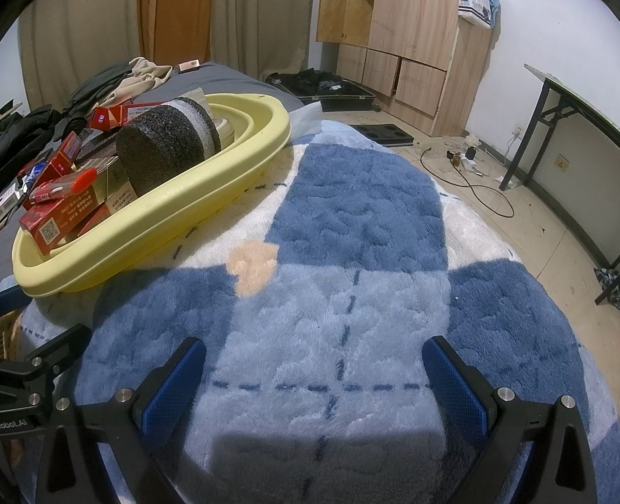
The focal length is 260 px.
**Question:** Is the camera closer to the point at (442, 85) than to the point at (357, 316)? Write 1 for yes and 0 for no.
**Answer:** 0

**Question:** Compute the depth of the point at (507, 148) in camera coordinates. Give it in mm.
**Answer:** About 1364 mm.

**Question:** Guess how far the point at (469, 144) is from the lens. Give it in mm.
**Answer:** 1419 mm, roughly.

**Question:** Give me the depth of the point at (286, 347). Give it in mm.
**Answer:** Somewhere near 93 mm.

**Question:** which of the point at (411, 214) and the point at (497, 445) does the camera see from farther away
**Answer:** The point at (411, 214), I'd say.

